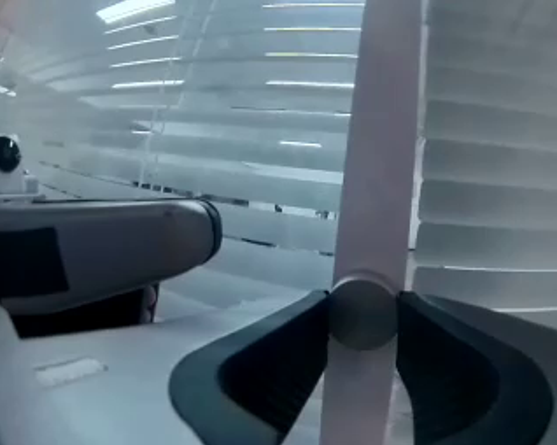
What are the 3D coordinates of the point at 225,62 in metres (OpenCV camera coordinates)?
(-0.049, -0.122, 0.190)

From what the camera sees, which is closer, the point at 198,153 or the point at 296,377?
the point at 296,377

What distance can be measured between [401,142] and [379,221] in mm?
34

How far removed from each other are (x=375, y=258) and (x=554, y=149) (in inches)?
5.16

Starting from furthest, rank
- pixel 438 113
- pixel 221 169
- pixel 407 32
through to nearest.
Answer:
pixel 221 169, pixel 438 113, pixel 407 32

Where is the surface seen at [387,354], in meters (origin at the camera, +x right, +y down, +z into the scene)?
(0.043, 0.058, 0.104)

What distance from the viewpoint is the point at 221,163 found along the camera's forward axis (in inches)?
7.30

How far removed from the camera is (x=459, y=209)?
4.76 inches

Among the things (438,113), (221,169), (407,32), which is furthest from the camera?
(221,169)

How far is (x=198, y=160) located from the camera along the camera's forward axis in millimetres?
193

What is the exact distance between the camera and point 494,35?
0.336ft

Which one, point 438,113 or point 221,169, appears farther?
point 221,169

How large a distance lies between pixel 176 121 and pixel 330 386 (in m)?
0.20

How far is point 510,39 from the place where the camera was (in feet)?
0.32

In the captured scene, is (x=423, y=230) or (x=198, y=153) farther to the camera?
(x=198, y=153)

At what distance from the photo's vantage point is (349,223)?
0.11 meters

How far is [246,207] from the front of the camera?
0.18 meters

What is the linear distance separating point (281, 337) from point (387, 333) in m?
0.05

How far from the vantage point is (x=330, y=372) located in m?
0.11

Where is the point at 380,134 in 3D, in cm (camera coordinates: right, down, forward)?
(4.1, -3.6, 9.8)

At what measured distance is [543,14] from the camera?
3.32 inches

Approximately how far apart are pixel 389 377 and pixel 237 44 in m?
0.24

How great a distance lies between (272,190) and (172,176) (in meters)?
0.08
